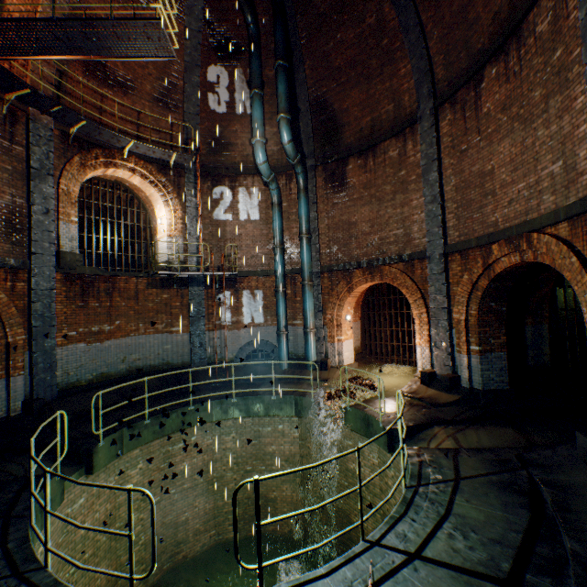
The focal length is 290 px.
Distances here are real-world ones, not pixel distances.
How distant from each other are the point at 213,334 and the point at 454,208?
1091 cm

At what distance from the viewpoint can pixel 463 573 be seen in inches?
133

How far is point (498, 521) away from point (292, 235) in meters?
12.0

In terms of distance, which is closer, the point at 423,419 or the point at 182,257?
the point at 423,419

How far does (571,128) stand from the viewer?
18.9 ft

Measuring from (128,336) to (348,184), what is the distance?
442 inches

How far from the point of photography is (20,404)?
866 cm

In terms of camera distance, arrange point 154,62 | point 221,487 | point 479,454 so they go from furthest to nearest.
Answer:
point 154,62 > point 221,487 > point 479,454

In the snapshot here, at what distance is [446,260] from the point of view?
384 inches

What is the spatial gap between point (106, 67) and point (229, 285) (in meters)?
9.67

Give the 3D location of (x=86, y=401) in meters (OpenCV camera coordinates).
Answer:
(-7.02, 3.66, 9.96)

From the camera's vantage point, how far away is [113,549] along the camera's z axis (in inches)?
314

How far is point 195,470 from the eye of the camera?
10.0 meters

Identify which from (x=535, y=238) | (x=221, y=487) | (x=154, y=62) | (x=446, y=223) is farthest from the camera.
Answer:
(x=154, y=62)

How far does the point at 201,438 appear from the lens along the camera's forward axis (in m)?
10.2

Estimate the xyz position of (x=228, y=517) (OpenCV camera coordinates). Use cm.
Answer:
(-230, 799, 1045)

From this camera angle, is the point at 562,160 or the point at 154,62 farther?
the point at 154,62

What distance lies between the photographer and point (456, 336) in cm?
944

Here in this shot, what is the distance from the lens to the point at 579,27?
517cm

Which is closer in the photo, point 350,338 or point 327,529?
point 327,529

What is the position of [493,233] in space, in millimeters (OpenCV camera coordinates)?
(5495, -1647, 8047)

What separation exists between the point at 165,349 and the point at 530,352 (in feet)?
44.9

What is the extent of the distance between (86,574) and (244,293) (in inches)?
399
